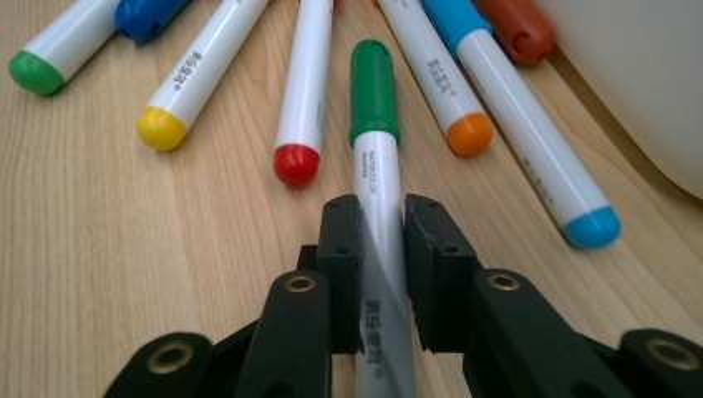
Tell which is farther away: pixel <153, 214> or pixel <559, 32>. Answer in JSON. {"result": "pixel <559, 32>"}
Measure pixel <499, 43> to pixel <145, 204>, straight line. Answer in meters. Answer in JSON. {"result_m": 0.154}
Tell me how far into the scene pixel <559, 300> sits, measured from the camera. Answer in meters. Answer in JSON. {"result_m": 0.108}
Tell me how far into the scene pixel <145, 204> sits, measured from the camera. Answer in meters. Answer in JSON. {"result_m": 0.118}
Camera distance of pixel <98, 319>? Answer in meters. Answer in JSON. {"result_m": 0.102}
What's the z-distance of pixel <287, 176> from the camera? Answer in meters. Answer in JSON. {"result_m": 0.116}
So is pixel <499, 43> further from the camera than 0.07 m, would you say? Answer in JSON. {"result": true}
